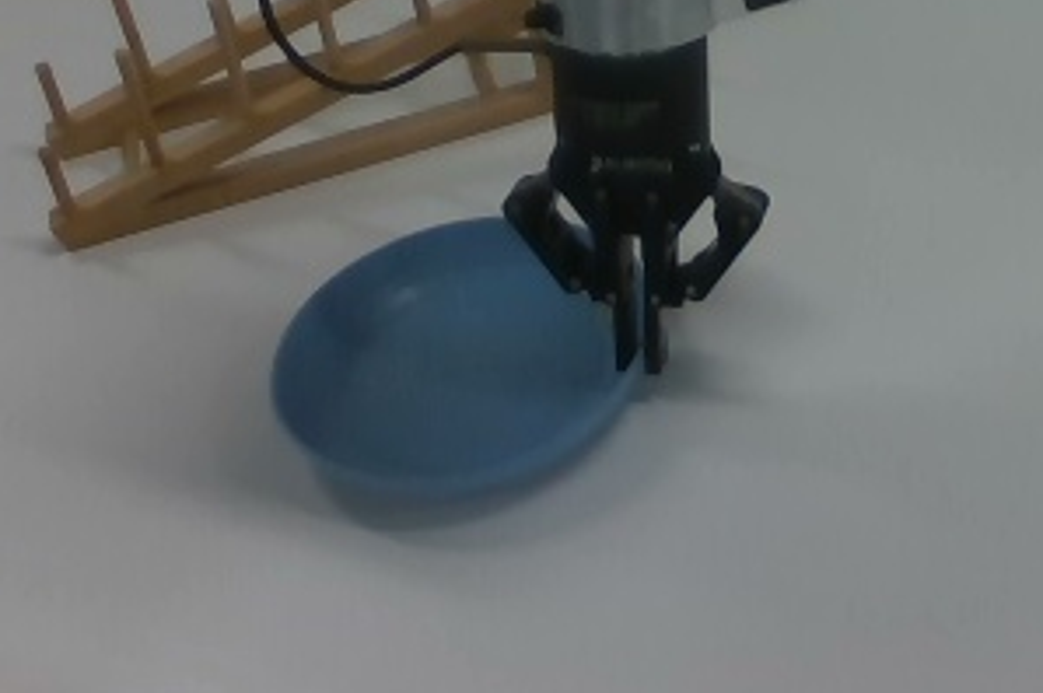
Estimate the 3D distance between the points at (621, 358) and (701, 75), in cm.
15.5
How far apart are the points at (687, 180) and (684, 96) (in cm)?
4.8
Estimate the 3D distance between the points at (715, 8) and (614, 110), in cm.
6.6
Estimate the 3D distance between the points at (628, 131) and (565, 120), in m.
0.033
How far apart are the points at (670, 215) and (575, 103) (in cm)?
7.8
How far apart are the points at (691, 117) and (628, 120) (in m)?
0.033
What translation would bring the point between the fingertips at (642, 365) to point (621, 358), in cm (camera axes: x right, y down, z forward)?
-1.0, -0.5, -1.2
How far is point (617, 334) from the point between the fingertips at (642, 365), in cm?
2.7
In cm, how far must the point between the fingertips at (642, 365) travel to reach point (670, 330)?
3.0
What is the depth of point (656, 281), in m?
1.029
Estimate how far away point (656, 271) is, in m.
1.026
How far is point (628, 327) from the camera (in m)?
1.045
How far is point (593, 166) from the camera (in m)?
1.015
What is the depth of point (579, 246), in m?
1.053
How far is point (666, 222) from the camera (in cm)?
101.3
